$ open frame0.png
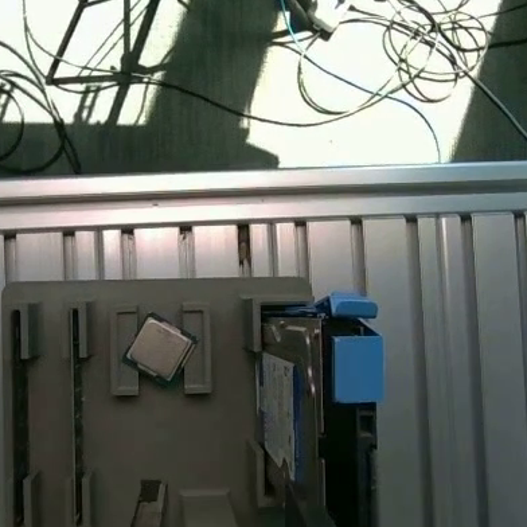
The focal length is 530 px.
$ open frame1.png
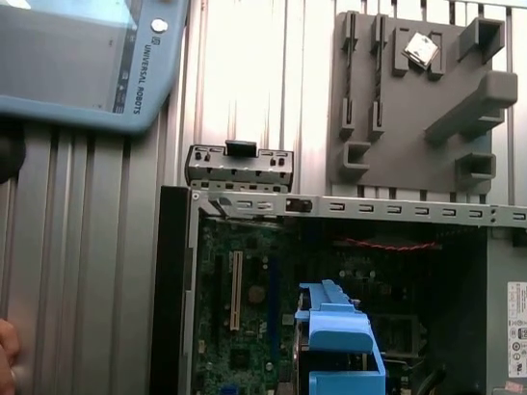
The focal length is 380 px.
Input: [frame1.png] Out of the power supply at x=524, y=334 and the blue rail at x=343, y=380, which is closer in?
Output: blue rail
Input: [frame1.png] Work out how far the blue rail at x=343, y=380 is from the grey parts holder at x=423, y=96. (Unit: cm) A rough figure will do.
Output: 45
